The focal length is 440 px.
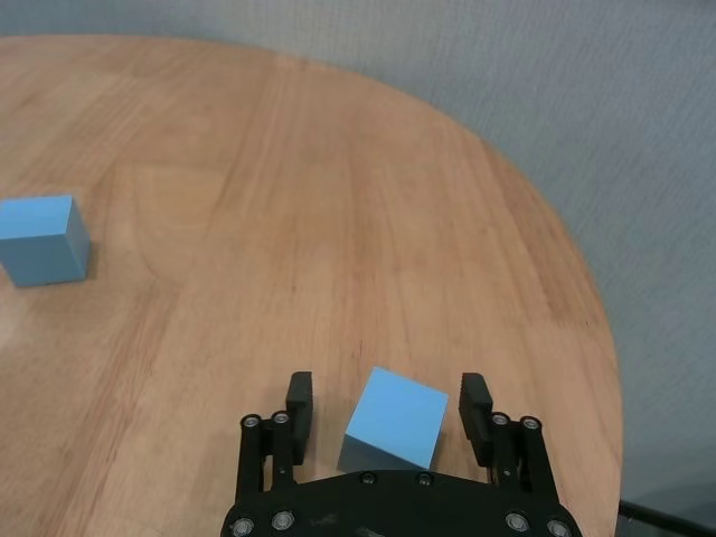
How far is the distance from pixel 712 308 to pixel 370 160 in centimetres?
49.7

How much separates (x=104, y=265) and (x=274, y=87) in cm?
25.0

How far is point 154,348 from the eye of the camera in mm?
196

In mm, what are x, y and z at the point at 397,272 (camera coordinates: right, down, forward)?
(22, 1, 250)

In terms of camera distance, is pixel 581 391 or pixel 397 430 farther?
pixel 581 391

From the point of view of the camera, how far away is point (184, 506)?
0.501 feet

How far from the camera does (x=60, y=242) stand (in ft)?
0.656

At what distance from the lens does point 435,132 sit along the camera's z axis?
0.381 metres

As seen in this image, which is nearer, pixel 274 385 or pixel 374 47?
pixel 274 385

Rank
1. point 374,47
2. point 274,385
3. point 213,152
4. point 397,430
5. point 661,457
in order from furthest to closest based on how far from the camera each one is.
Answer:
point 661,457
point 374,47
point 213,152
point 274,385
point 397,430

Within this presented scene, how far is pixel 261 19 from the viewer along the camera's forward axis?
0.455 m

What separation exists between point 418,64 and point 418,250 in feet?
0.873

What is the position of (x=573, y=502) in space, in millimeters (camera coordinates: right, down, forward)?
(84, 90, 170)

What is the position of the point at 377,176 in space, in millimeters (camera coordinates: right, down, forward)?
(14, -69, 320)

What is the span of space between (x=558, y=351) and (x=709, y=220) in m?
0.385

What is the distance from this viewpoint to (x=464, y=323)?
22.9cm

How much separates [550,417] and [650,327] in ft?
1.635

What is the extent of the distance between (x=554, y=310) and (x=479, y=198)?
4.13 inches

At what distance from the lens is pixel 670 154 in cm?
43.9

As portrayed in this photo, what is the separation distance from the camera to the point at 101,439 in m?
0.165

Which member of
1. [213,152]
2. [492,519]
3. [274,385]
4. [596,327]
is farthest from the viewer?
[213,152]

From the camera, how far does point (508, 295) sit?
0.247m

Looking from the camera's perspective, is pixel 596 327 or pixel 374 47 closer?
pixel 596 327
